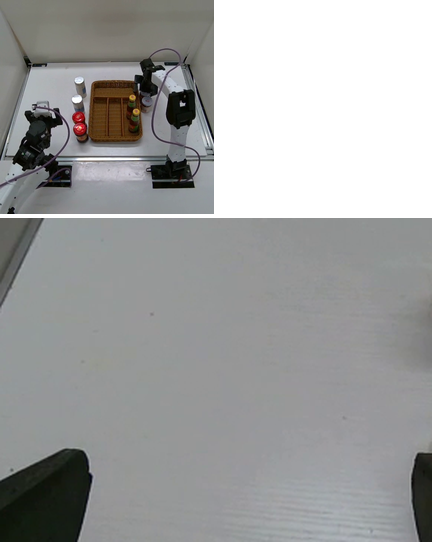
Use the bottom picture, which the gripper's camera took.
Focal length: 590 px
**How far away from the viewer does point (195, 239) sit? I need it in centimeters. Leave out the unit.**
53.7

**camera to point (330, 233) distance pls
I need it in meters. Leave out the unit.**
0.518

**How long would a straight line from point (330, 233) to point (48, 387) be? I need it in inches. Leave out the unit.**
10.8

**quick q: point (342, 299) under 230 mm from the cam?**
no

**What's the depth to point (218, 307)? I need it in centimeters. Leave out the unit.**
48.9

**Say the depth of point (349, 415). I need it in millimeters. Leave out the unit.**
416

